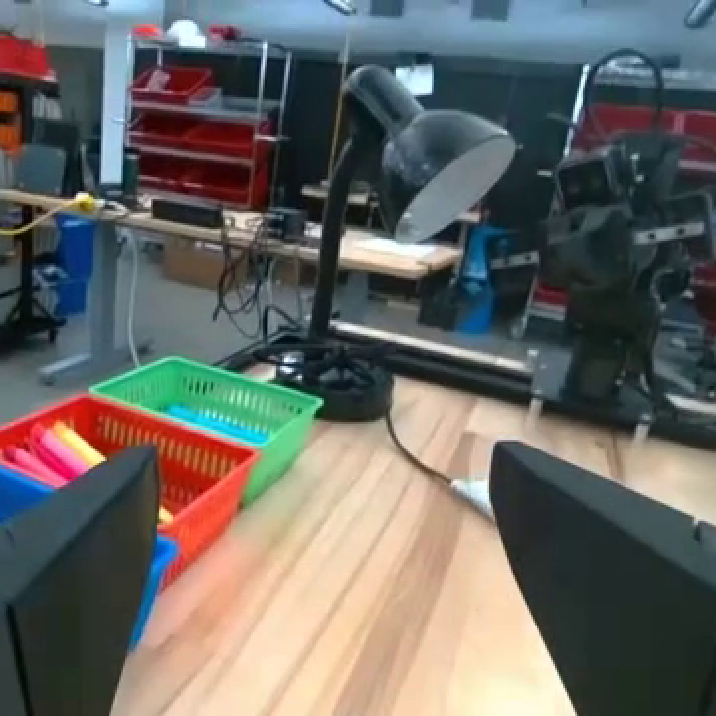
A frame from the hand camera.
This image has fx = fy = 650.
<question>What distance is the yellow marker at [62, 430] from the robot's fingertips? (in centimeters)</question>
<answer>36 cm</answer>
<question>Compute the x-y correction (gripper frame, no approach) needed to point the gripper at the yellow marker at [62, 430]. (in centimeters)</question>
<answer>15 cm to the left and 13 cm down</answer>
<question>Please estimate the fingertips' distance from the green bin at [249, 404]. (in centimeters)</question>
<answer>44 cm</answer>
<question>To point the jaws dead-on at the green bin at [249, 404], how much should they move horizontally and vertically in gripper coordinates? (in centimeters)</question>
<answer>3 cm to the left and 16 cm down</answer>
